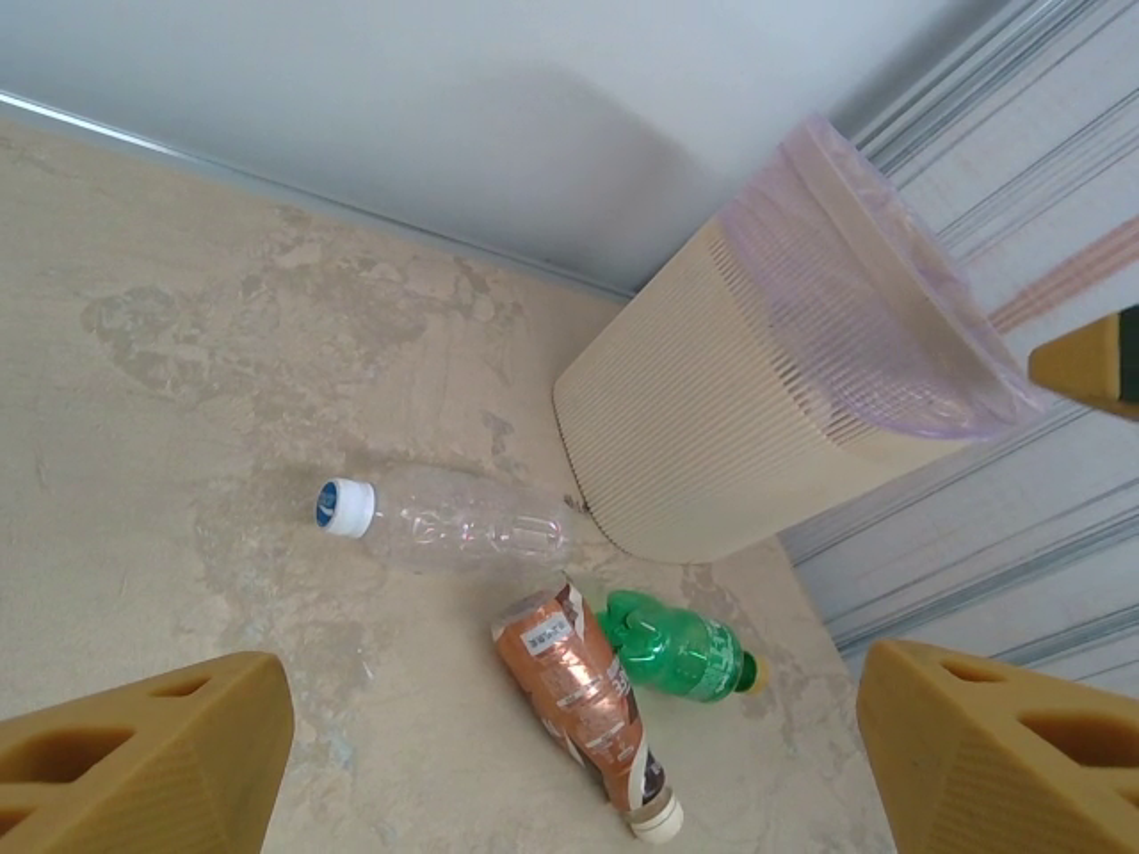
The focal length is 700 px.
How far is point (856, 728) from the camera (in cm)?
67.2
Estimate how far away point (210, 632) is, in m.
0.328
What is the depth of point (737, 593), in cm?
66.4
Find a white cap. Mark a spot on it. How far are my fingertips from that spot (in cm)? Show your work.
Where the fingertips would meet: pixel (568, 675), depth ≈ 9.4 cm
White cap: pixel (346, 502), depth ≈ 36.8 cm
Ahead = object depth - fingertip depth = 36.8 - 9.4 = 27.4 cm
Right of the fingertips ≈ -11.5 cm
Down from the fingertips ≈ 0.8 cm
Total distance = √(ahead² + right² + down²) = √(27.4² + (-11.5)² + 0.8²) = 29.7 cm
